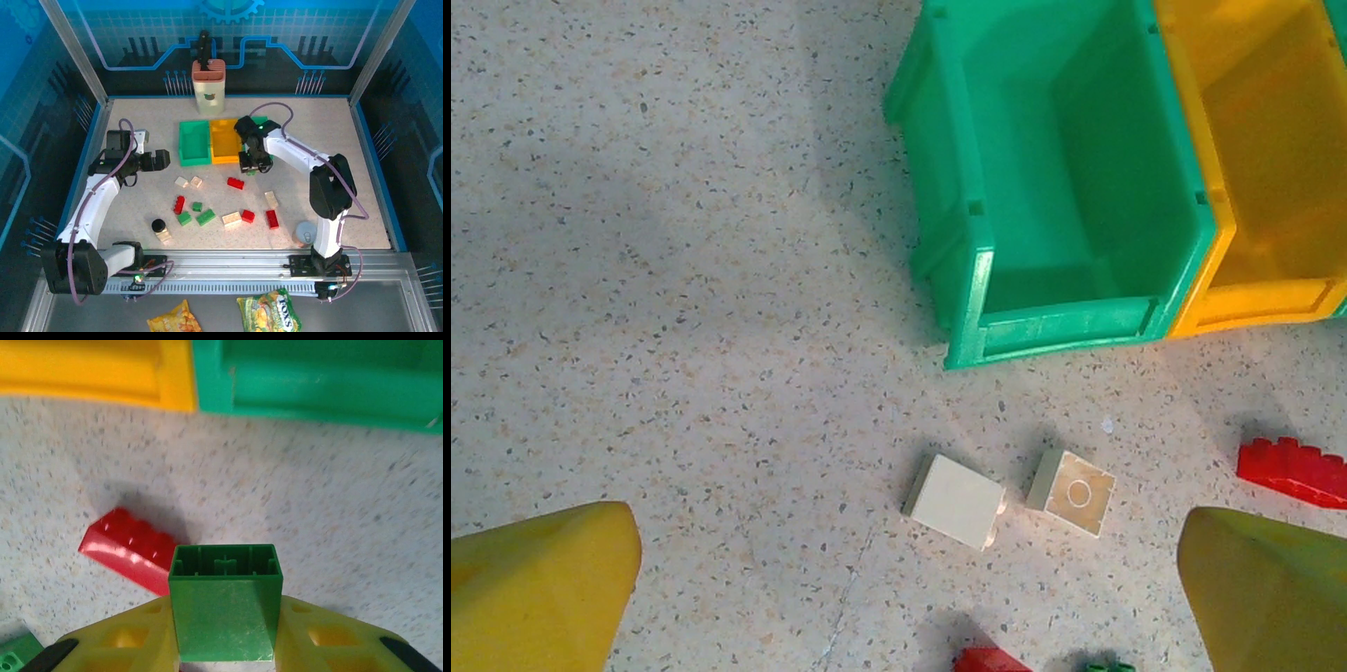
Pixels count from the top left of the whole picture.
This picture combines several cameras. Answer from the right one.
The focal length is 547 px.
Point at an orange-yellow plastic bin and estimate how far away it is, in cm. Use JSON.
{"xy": [1277, 140], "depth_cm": 32.4}
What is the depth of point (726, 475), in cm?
23.9
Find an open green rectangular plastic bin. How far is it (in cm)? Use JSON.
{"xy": [1052, 182], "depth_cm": 32.0}
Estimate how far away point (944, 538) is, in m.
0.259
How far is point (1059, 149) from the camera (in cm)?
32.7
